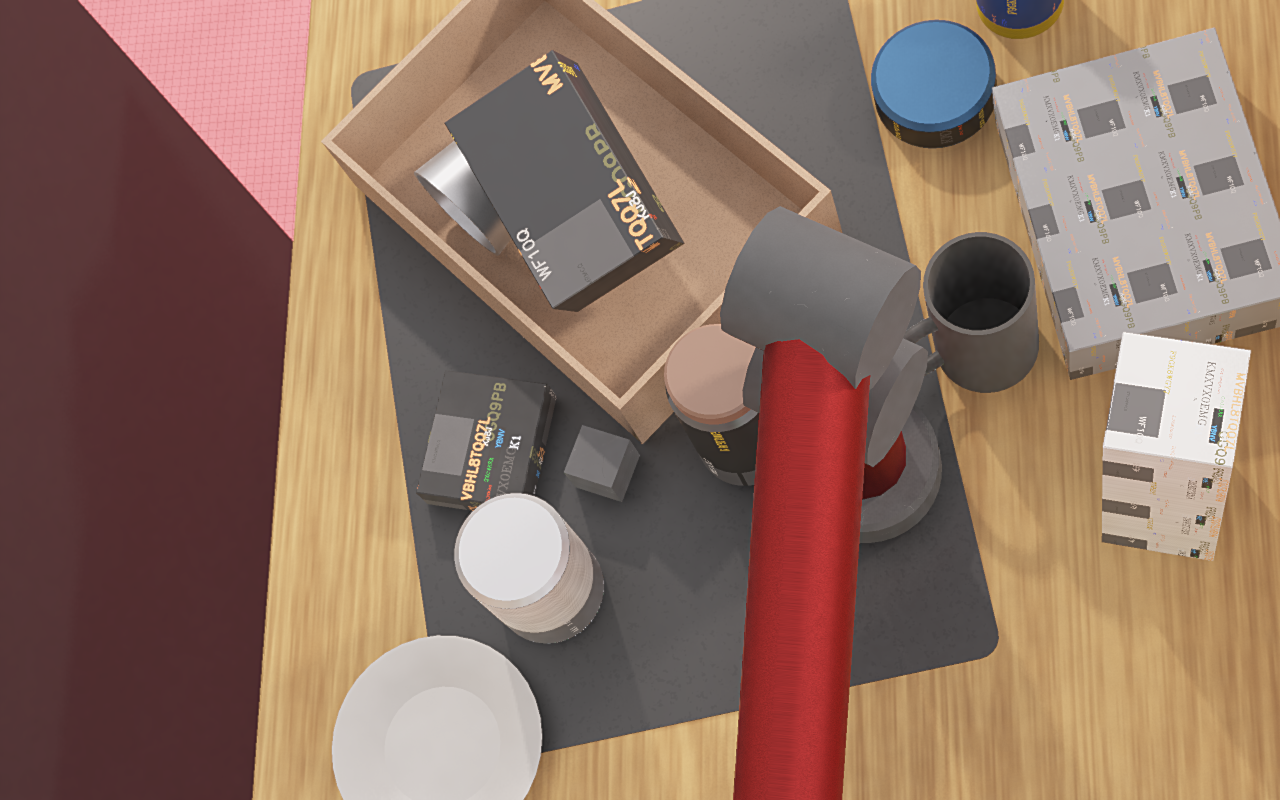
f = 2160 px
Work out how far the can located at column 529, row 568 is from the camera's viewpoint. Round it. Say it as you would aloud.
Four feet
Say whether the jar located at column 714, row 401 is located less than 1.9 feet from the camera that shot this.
No
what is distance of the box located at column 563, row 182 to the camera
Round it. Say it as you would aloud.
Five feet
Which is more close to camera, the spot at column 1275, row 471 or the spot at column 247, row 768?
The spot at column 1275, row 471
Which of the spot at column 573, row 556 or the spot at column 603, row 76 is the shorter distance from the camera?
The spot at column 573, row 556
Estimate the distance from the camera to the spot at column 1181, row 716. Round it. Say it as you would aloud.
Four feet
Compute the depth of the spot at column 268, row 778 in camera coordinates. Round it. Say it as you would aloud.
Five feet
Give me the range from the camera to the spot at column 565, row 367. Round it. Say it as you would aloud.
Five feet
